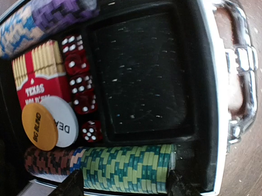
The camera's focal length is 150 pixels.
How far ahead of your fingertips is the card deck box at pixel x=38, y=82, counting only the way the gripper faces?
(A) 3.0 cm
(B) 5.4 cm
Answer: B
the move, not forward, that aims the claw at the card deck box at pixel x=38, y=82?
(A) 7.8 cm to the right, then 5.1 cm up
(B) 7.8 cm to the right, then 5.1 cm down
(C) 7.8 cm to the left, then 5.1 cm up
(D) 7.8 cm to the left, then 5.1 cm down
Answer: C
